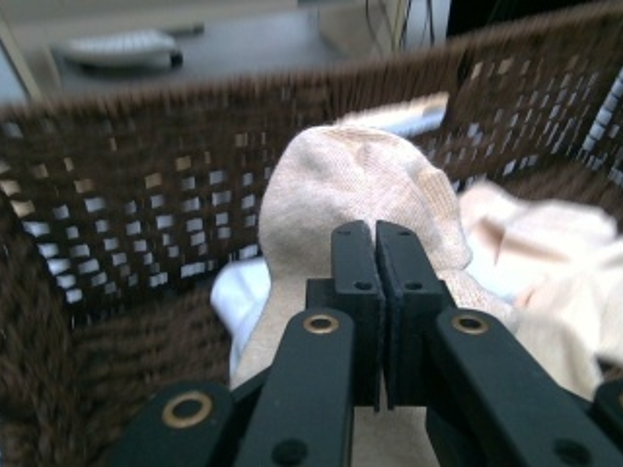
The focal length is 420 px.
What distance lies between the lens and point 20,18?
109.6 cm

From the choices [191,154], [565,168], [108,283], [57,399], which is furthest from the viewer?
[565,168]

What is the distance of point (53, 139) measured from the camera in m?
0.162

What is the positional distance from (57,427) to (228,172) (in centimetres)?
12.1

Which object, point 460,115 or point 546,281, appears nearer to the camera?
point 546,281

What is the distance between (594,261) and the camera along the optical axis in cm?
22.8

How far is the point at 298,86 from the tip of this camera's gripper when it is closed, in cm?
11.0

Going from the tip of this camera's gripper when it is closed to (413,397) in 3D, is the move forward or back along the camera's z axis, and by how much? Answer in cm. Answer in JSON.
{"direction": "back", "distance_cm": 3.2}

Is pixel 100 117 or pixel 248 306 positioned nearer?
pixel 100 117

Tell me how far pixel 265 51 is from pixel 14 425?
6.531ft

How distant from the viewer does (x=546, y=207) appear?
0.271 metres

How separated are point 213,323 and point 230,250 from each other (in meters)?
0.041

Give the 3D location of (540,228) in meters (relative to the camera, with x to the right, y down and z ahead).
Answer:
(0.140, -0.003, 0.252)

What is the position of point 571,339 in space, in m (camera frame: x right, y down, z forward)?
(0.123, 0.050, 0.194)

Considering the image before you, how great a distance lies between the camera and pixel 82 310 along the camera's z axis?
21.9cm

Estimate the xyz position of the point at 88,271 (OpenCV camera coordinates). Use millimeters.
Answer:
(-107, 18, 207)

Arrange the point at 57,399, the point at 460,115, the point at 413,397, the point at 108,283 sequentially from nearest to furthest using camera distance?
the point at 413,397 → the point at 57,399 → the point at 108,283 → the point at 460,115

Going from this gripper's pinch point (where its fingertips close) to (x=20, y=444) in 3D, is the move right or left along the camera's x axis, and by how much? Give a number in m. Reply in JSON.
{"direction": "left", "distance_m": 0.095}

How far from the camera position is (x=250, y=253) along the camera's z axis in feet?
0.804

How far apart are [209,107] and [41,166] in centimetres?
6.8

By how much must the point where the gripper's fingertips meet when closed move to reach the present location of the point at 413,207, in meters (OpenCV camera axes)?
(0.019, -0.016, 0.022)

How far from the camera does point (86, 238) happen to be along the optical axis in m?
0.195

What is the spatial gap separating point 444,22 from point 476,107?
5.415ft

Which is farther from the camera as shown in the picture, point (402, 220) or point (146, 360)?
point (146, 360)

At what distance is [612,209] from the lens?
0.937 ft

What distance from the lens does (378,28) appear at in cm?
157.8

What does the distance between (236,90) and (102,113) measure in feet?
0.175
